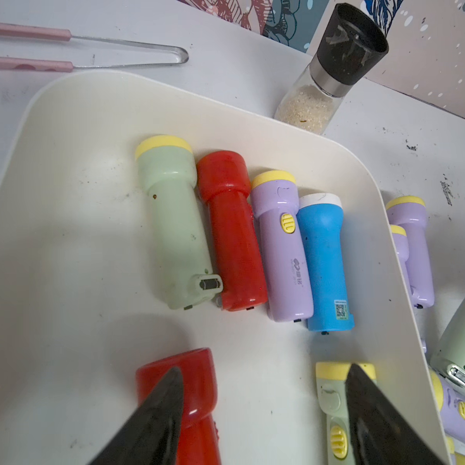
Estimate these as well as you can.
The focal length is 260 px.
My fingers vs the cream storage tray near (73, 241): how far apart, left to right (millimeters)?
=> 135 millimeters to the left.
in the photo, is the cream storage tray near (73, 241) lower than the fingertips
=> No.
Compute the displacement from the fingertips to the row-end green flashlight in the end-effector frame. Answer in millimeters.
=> 63 millimeters to the left, 4 millimeters up and 105 millimeters forward.
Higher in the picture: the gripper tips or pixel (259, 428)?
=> The gripper tips.
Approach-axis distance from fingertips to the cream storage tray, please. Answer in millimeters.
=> ~100 millimeters.
